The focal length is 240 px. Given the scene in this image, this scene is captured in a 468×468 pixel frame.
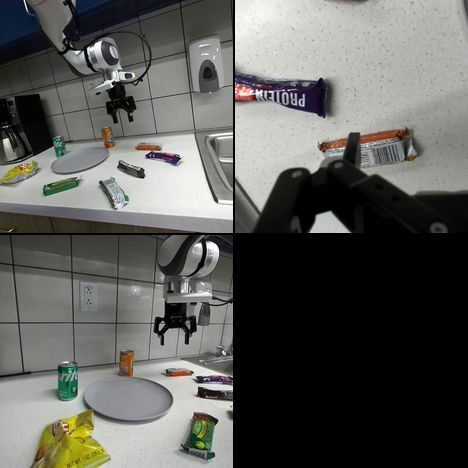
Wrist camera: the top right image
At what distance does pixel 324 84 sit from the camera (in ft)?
0.94

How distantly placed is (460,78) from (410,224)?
0.24m

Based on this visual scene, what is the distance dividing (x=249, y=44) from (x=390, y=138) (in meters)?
0.20

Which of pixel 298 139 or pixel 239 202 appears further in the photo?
pixel 239 202

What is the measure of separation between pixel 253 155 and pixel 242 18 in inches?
6.97

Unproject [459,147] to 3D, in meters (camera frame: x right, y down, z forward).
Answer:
(0.140, 0.041, 0.295)

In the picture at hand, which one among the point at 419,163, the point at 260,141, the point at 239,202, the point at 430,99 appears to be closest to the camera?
the point at 430,99

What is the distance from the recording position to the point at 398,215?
76 mm

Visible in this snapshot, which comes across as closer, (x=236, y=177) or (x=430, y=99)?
(x=430, y=99)

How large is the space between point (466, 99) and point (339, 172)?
0.730 ft

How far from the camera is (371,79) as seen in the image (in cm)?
28.7

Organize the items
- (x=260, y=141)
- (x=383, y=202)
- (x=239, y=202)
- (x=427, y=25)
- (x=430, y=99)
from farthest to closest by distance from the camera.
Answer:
(x=239, y=202), (x=260, y=141), (x=430, y=99), (x=427, y=25), (x=383, y=202)

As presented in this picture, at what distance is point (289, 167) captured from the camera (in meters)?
0.35

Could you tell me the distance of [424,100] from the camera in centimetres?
28.4

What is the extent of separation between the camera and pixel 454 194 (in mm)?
95

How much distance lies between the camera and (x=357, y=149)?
5.36 inches

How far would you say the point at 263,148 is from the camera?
342 mm

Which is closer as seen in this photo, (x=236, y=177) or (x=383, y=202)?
(x=383, y=202)

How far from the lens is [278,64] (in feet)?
0.99

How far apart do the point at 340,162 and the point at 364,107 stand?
0.606 ft

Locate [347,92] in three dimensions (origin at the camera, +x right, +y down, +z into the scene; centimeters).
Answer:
(-0.4, -2.9, 29.7)

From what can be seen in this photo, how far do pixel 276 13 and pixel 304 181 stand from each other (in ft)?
0.78

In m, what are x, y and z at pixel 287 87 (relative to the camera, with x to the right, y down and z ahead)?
(-0.073, -0.033, 0.284)
